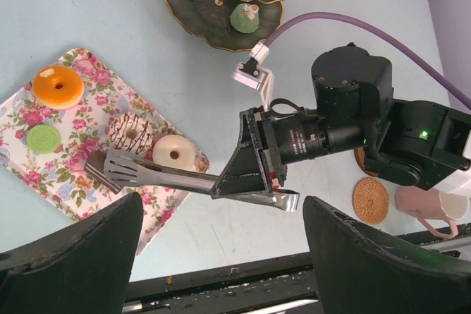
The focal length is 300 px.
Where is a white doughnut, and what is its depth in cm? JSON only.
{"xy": [173, 151], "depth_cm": 49.7}
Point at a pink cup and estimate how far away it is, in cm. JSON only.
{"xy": [431, 204], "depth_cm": 59.1}
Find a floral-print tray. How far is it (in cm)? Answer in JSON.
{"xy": [51, 172], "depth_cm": 45.4}
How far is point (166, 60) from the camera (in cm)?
54.7
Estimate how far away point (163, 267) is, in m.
0.489
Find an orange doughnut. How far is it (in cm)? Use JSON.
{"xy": [57, 83], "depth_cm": 44.7}
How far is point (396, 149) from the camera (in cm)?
30.2
